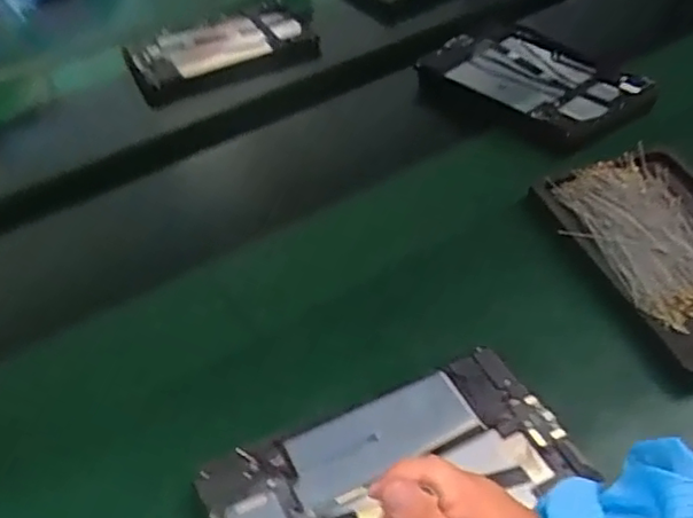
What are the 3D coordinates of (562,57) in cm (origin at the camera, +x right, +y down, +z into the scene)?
(24.0, -22.3, 78.8)

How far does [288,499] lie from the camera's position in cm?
46.6

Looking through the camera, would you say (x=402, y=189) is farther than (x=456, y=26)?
No

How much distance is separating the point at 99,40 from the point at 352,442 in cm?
106.8

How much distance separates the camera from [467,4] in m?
0.979

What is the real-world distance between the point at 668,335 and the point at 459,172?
10.93 inches

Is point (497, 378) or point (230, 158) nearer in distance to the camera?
point (497, 378)

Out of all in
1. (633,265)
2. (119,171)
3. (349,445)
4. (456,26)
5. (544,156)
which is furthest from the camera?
(456,26)

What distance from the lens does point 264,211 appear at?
0.846 metres

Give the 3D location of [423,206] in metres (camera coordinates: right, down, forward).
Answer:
(0.077, -0.052, 0.705)

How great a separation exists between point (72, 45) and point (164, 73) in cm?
44.4

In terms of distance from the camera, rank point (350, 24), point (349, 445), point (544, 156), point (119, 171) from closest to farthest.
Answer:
point (349, 445) → point (544, 156) → point (119, 171) → point (350, 24)

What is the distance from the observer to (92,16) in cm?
129.8

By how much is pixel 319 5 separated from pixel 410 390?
2.582 ft

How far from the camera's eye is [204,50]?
100.8cm

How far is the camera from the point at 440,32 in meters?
0.905

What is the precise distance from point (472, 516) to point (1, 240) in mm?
569

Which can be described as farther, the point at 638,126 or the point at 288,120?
the point at 288,120

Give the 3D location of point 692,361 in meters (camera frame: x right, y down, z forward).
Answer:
(0.253, 0.075, 0.519)

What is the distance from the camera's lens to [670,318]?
0.545m

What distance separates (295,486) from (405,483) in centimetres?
12.2

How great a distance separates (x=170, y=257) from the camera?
30.96 inches

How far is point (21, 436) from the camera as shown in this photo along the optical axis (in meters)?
0.580
